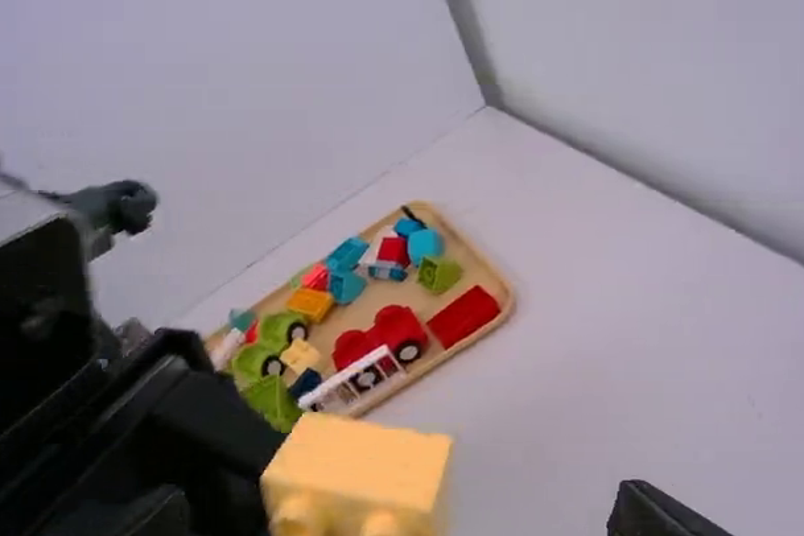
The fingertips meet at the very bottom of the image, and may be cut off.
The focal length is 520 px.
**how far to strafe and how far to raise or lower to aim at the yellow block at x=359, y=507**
Lining up the fingers on the yellow block at x=359, y=507 means moving them 8 mm left and 3 mm up.

